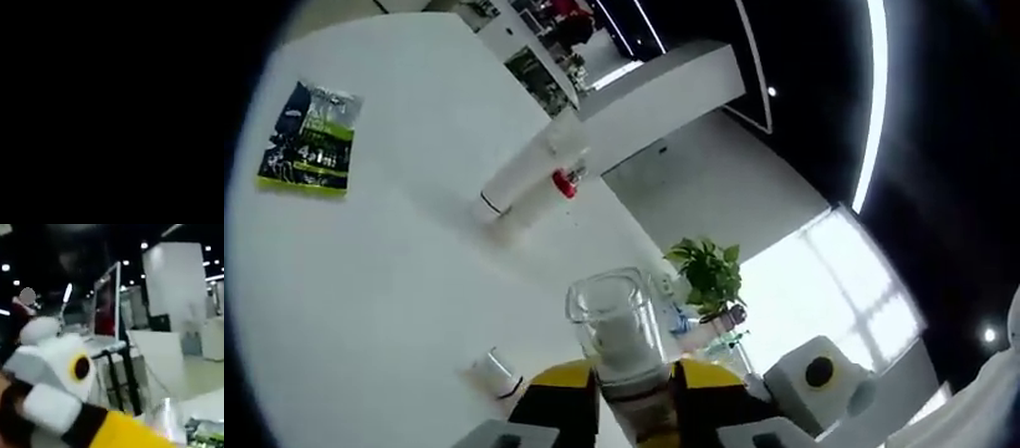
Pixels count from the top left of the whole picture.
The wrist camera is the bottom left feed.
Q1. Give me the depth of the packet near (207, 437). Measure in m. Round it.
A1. 0.39

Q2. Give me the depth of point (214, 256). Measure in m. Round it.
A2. 5.09

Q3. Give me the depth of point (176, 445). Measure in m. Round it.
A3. 0.11

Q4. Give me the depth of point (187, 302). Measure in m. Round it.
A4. 4.55

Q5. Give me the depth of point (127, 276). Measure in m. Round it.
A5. 5.55

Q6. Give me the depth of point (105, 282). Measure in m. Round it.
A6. 0.77

